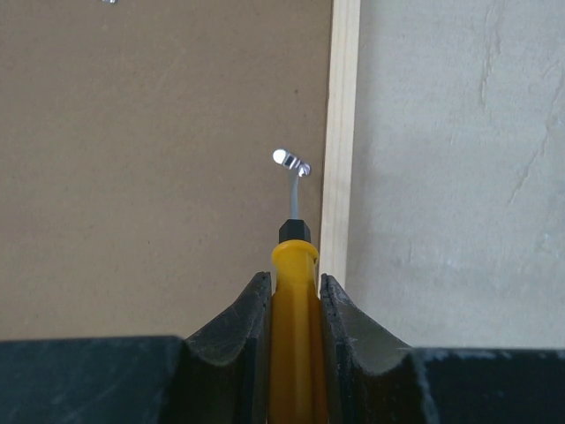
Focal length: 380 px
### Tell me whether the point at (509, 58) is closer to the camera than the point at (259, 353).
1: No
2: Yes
1: No

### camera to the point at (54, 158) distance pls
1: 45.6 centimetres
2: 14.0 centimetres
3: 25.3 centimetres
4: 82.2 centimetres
3: 25.3 centimetres

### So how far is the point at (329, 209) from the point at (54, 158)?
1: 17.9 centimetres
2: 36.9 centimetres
1: 17.9 centimetres

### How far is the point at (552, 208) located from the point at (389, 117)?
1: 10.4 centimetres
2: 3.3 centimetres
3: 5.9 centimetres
1: 10.4 centimetres

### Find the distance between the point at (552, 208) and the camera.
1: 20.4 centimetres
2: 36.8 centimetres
1: 20.4 centimetres

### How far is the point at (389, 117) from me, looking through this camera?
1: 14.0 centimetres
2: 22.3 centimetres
2: 22.3 centimetres

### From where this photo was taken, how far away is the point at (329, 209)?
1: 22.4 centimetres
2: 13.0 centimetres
1: 22.4 centimetres

